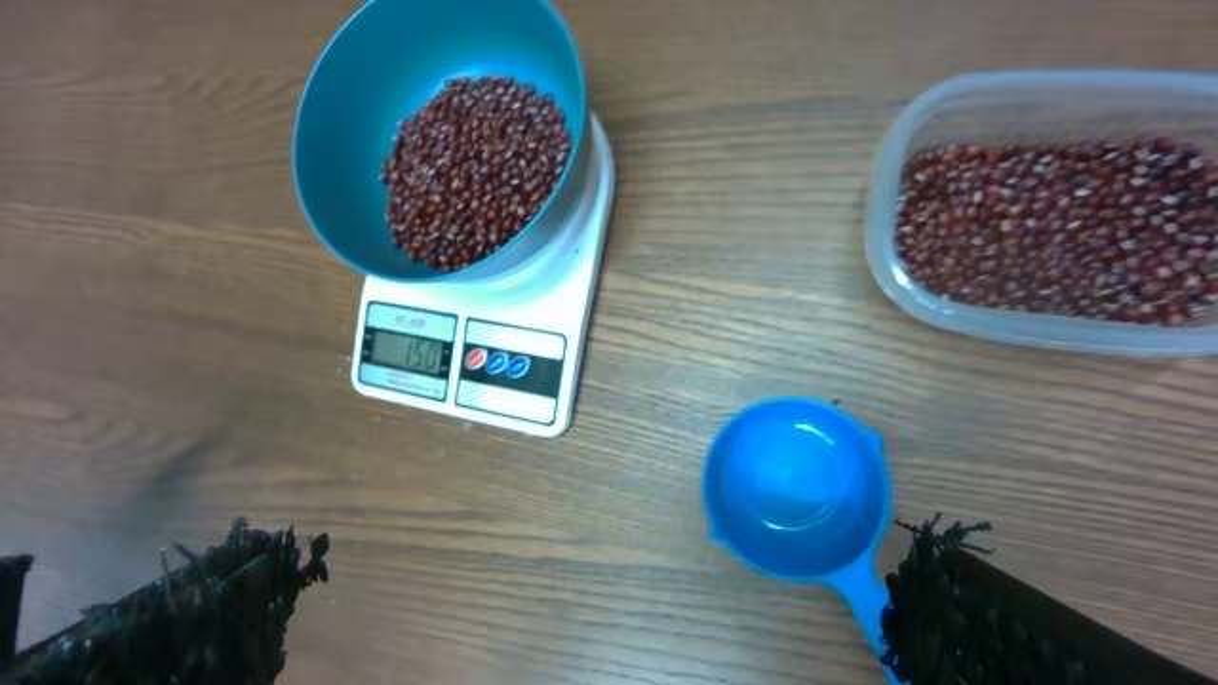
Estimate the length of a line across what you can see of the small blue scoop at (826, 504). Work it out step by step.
Actual span ~ 8.4 cm
Edges: (777, 577), (875, 433)
Span in pixels = sqrt((875 - 777)**2 + (577 - 433)**2) = 174 px
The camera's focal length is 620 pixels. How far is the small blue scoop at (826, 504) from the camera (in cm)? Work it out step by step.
Distance = focal length * actual span / span in pixels = 620 * 8.4 / 174 = 29.9 cm
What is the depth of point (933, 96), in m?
0.28
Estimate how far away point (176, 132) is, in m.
0.50
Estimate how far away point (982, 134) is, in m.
0.30
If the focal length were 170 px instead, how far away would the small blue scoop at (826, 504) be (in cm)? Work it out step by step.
Distance = focal length * actual span / span in pixels = 170 * 8.4 / 174 = 8.2 cm
